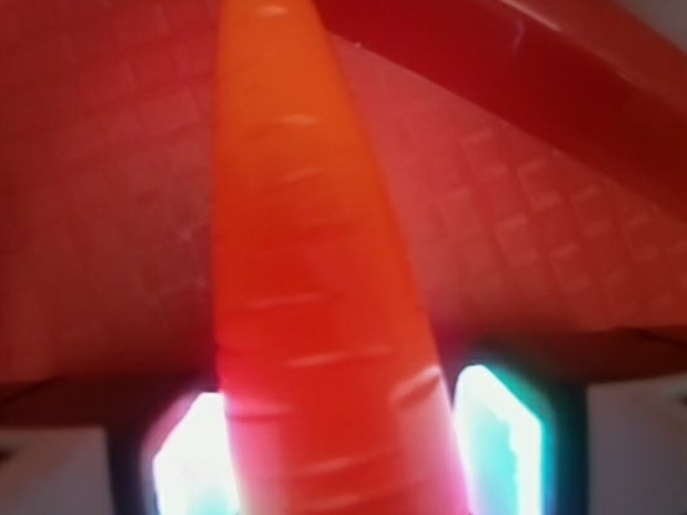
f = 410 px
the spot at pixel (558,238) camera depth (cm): 7.4
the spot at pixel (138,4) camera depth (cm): 6.5
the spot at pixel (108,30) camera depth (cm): 6.5
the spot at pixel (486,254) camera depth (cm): 7.1
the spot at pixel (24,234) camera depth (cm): 6.3
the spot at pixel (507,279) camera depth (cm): 7.1
